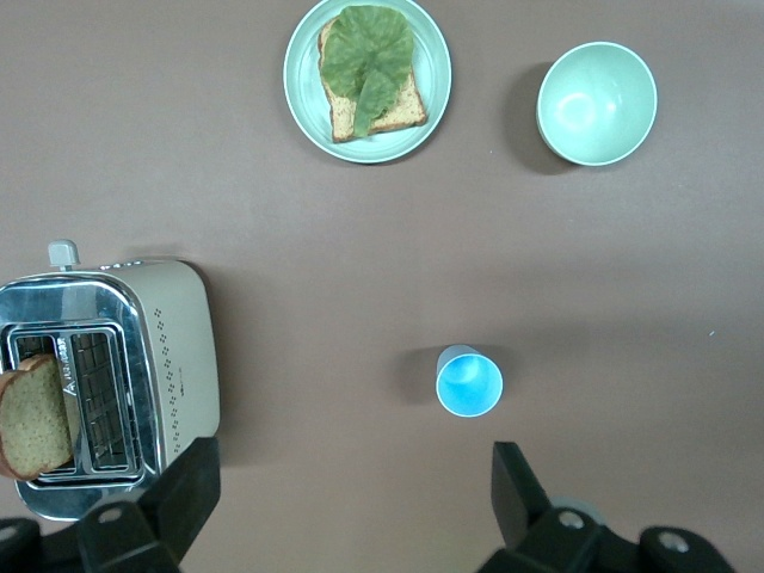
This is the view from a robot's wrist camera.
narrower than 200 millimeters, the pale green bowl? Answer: Yes.
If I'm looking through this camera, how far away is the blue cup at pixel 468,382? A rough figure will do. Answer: 605 millimeters or so.
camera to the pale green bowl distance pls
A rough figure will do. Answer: The camera is 555 millimeters from the pale green bowl.
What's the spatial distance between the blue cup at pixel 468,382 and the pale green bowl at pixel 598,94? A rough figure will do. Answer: Around 390 millimeters.
